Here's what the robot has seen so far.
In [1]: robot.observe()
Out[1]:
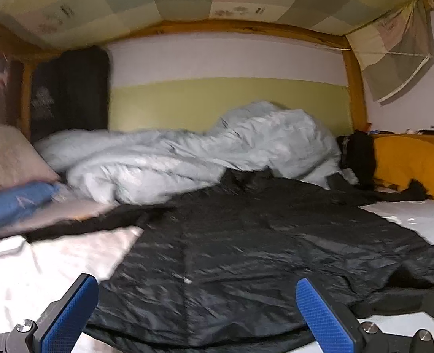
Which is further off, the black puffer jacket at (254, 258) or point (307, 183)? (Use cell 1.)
Point (307, 183).
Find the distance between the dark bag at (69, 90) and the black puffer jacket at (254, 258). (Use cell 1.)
1.253 metres.
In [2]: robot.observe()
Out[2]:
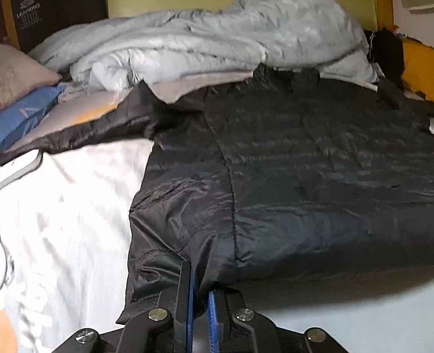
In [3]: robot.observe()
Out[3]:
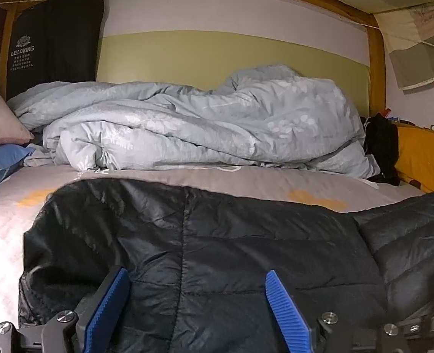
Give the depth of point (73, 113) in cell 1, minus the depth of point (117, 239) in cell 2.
0.857 metres.
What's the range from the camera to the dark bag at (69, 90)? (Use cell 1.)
1.026 metres.
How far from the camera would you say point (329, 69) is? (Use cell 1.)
1.253 metres.
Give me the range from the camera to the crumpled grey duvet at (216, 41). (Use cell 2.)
0.656 metres.
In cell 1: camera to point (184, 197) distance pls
0.728 metres.
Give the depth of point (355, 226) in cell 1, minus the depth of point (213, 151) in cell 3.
-0.244 metres.
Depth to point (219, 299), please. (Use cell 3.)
0.117 metres.
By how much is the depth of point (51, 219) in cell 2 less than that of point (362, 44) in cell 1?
0.804 metres.
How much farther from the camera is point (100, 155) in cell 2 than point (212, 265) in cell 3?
0.196 metres.
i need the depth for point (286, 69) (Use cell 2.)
0.708 metres.
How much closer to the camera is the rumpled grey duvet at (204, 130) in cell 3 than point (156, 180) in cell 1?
0.141 metres.
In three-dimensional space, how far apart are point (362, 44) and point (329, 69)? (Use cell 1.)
0.296 metres.
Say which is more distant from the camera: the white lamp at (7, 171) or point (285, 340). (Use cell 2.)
The white lamp at (7, 171).
